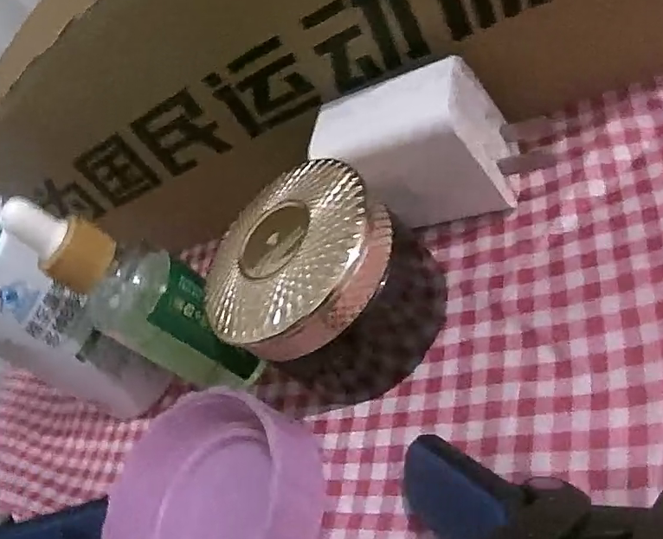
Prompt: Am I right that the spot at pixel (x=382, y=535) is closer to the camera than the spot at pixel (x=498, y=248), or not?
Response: yes

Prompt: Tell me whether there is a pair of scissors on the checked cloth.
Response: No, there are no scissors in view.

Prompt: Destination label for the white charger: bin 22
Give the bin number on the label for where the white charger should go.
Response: Bin 22

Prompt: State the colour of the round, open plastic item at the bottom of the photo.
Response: It is light purple.

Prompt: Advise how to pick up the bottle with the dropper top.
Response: Grip it gently around the body rather than by the soft rubber bulb, and keep it from being squeezed too hard.

